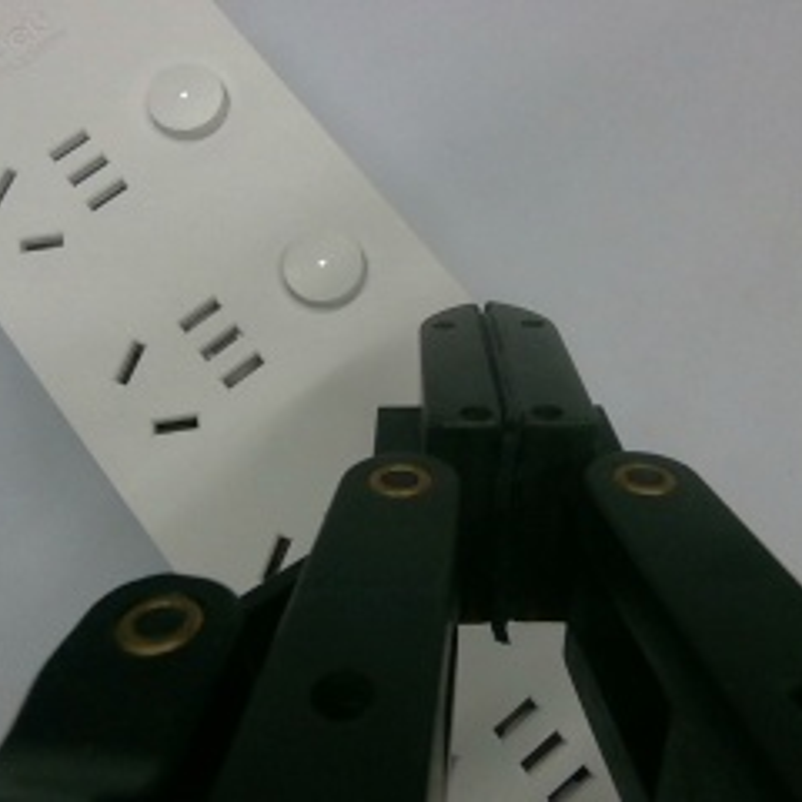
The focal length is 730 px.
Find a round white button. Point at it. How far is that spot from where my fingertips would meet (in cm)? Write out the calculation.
Where the fingertips would meet: at (463, 369), depth ≈ 10.8 cm
Round white button: at (188, 98), depth ≈ 13.6 cm
Ahead = object depth - fingertip depth = 13.6 - 10.8 = 2.8 cm
Right of the fingertips ≈ -5.0 cm
Down from the fingertips ≈ -5.2 cm
Distance = √(ahead² + right² + down²) = √(2.8² + (-5.0)² + (-5.2)²) = 7.7 cm
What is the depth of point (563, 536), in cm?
8.2
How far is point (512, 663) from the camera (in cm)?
11.5
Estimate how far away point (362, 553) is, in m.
0.065
